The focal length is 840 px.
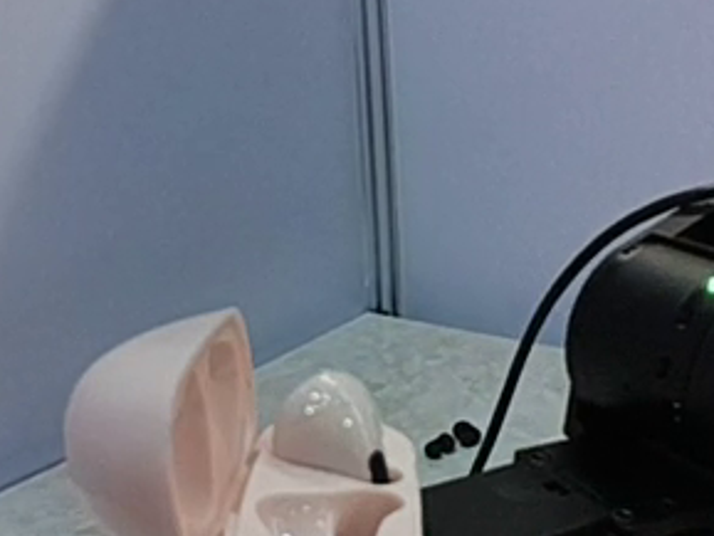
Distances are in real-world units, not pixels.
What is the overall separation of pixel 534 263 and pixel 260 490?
36.14 inches

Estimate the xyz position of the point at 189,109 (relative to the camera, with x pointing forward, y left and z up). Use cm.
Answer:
(80.5, 16.5, 15.5)

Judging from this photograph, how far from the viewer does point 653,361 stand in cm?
21.8

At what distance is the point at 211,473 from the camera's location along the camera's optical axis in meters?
0.086

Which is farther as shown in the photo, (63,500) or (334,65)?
(334,65)

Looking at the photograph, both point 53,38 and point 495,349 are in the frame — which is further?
point 495,349

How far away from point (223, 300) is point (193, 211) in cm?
10.5

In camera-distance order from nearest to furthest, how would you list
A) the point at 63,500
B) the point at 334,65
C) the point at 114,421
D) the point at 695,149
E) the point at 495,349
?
the point at 114,421 < the point at 63,500 < the point at 695,149 < the point at 495,349 < the point at 334,65

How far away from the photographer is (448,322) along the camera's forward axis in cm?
107.5

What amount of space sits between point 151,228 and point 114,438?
0.730 m

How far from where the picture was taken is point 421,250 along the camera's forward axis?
3.523 ft

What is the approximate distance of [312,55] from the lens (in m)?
0.946

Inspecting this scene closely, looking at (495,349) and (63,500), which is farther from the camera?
(495,349)

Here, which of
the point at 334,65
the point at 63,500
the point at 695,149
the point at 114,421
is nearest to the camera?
the point at 114,421

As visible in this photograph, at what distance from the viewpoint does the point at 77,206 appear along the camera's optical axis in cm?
71.3

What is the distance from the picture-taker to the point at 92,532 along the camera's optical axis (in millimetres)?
594

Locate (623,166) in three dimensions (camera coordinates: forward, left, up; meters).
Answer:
(0.879, -0.291, 0.108)

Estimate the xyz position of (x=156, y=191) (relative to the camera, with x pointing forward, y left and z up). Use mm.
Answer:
(785, 191, 73)

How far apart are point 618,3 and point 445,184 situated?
0.312 metres

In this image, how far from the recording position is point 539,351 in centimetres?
89.6

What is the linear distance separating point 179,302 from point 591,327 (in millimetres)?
640

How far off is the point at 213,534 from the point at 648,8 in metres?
0.853

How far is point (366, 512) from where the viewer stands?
0.088 m
